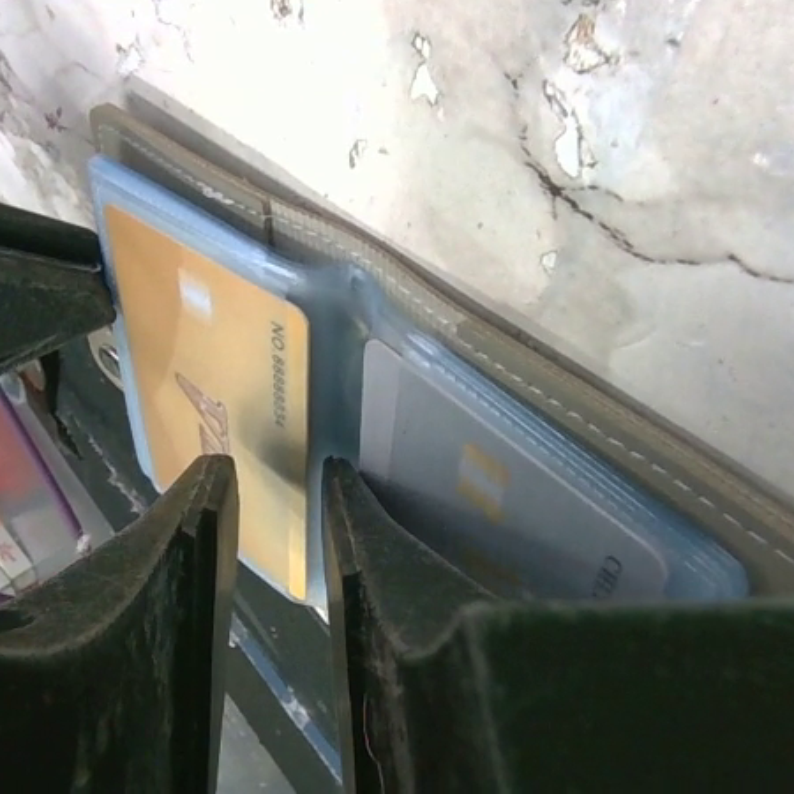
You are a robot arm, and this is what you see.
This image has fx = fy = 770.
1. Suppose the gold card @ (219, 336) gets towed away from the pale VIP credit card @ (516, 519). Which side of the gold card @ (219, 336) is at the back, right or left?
right
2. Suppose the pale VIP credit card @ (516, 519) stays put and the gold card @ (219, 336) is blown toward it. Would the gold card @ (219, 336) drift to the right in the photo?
yes
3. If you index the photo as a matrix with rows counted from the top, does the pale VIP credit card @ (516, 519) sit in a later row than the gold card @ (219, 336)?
yes
